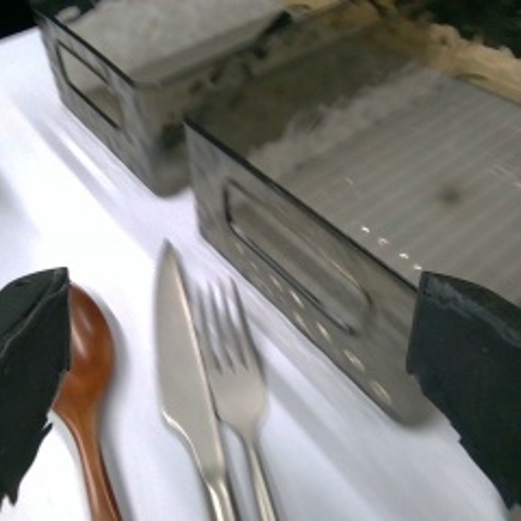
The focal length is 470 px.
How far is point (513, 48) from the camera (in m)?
0.318
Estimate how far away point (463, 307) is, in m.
0.080
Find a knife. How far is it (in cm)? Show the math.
Location: (187, 411)
Edges: (162, 390), (204, 380)
Apparent size = sqrt((204 - 162)^2 + (390 - 380)^2) = 43 px
Physical size: about 1.9 cm
Depth = focal length * physical size / apparent size = 470 * 1.9 / 43 = 20.8 cm
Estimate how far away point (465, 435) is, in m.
0.079
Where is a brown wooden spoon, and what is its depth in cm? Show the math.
Location: (83, 391)
Edges: (80, 287), (88, 493)
Apparent size = sqrt((88 - 80)^2 + (493 - 287)^2) = 206 px
Physical size: about 9.0 cm
Depth = focal length * physical size / apparent size = 470 * 9.0 / 206 = 20.5 cm
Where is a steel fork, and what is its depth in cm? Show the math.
Location: (229, 354)
Edges: (217, 409), (265, 397)
Apparent size = sqrt((265 - 217)^2 + (409 - 397)^2) = 49 px
Physical size: about 2.1 cm
Depth = focal length * physical size / apparent size = 470 * 2.1 / 49 = 20.1 cm
